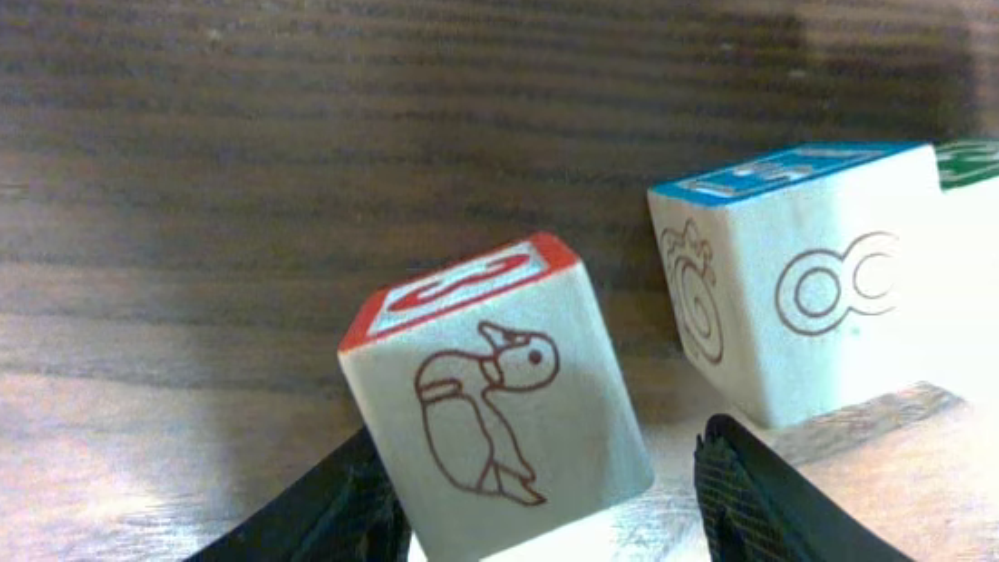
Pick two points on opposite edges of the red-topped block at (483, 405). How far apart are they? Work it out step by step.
Real span ~ 2.9 cm
Opposite edges: (374, 445), (614, 358)
Span in pixels = sqrt((614 - 374)**2 + (445 - 358)**2) = 255 px
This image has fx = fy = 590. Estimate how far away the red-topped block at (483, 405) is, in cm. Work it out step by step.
Distance from the camera = focal length * real span / span in pixels = 590 * 2.9 / 255 = 6.7 cm
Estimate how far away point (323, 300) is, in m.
0.093
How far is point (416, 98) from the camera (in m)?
0.090
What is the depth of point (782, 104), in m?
0.101
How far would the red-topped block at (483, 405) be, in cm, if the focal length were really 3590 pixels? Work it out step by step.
Distance from the camera = focal length * real span / span in pixels = 3590 * 2.9 / 255 = 40.8 cm
